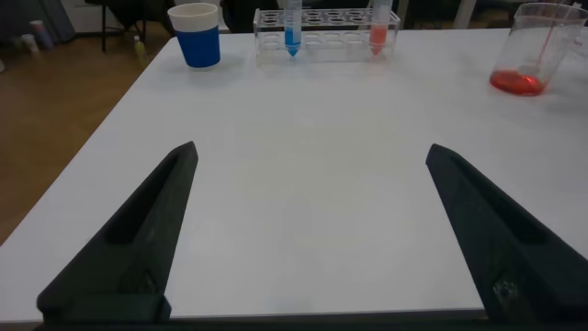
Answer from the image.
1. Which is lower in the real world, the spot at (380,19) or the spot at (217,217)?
The spot at (217,217).
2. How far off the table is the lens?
Approx. 22.2 centimeters.
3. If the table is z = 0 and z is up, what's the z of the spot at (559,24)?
Approx. 9.9 centimeters.
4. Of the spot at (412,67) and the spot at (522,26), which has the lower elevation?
The spot at (412,67).
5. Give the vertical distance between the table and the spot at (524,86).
Approx. 1.7 centimeters.
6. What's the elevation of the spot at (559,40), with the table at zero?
Approx. 8.2 centimeters.
